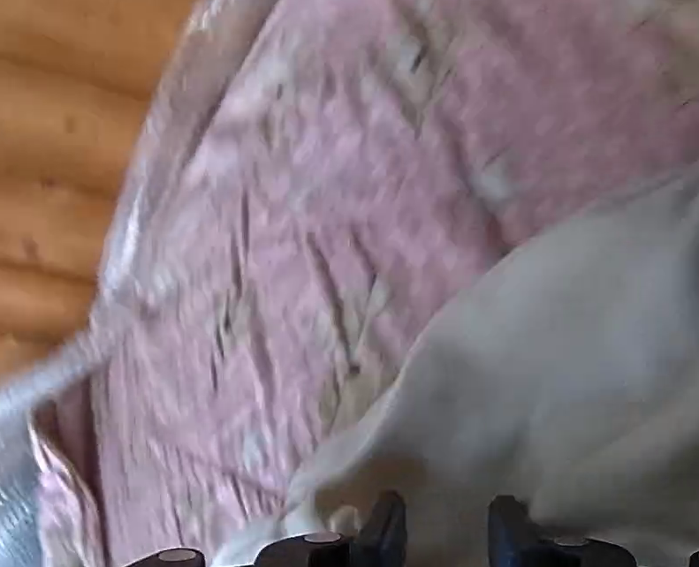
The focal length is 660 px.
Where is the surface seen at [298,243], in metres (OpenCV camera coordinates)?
(-0.027, -0.021, 0.344)

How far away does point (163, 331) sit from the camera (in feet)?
1.57

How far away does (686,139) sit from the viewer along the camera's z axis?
0.17 m

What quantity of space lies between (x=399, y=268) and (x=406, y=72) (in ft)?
0.32

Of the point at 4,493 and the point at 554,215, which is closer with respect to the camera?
the point at 554,215

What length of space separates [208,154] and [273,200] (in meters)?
0.06

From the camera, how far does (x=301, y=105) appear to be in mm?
374

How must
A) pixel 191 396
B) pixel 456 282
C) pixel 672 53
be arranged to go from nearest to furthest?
1. pixel 672 53
2. pixel 456 282
3. pixel 191 396

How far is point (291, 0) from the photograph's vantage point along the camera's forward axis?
13.46 inches

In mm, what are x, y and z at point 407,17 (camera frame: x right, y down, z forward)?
(24, -130, 301)

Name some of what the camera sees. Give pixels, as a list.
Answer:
- garment (649, 357)

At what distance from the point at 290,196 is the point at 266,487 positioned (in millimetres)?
156

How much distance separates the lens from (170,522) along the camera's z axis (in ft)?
1.39

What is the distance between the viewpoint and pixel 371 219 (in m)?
0.29

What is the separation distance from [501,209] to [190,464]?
0.930ft

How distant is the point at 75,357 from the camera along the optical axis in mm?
560

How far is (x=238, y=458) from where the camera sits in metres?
0.35

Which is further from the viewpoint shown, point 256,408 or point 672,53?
point 256,408
